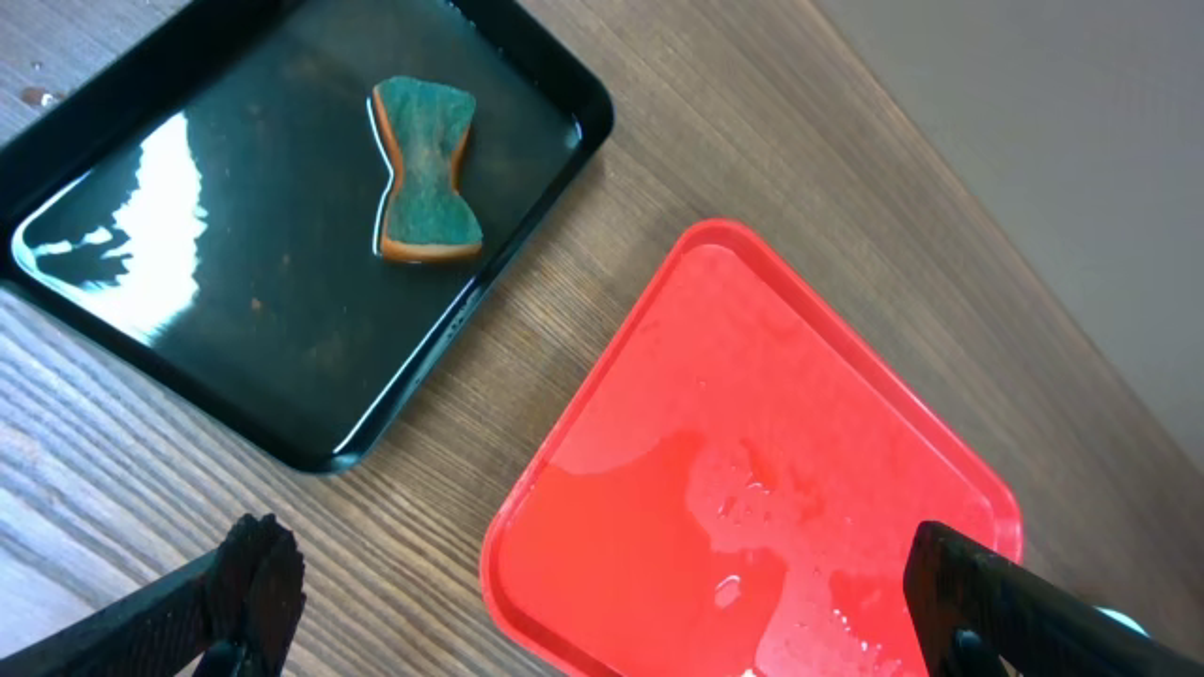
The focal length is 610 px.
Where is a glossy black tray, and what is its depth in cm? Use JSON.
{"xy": [194, 181], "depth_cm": 29.6}
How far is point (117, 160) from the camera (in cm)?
28.4
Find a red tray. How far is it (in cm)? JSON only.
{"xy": [745, 463], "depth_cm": 41.4}
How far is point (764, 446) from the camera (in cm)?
42.3
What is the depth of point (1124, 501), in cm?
60.5
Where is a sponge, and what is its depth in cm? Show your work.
Pixel: (427, 226)
Opposite edges: (422, 82), (431, 260)
Apparent size = sqrt((431 - 422)**2 + (260 - 82)**2) = 178 px
True size ~ 9.4 cm
Depth = focal length * true size / apparent size = 610 * 9.4 / 178 = 32.2 cm
